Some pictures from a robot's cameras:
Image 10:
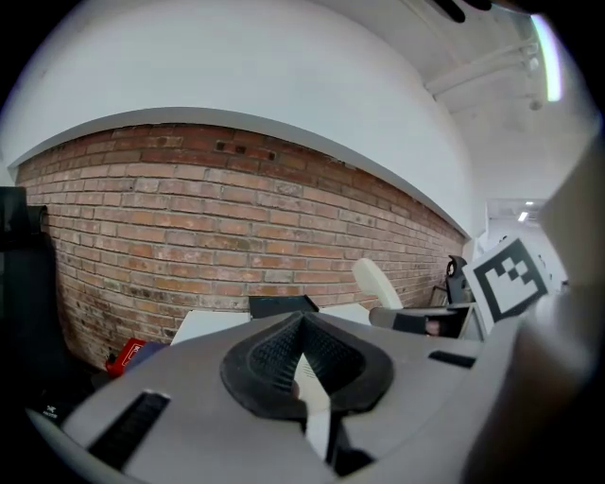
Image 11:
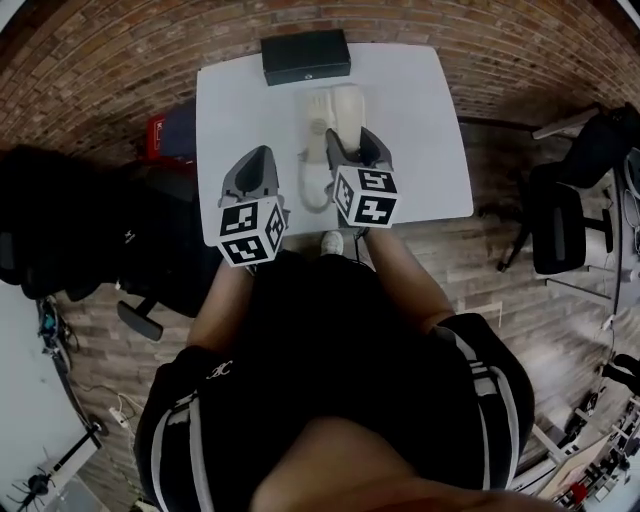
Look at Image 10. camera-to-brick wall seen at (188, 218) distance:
42.4cm.
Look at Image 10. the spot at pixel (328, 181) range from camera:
59.9cm.
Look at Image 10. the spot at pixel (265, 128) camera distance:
39.8cm.
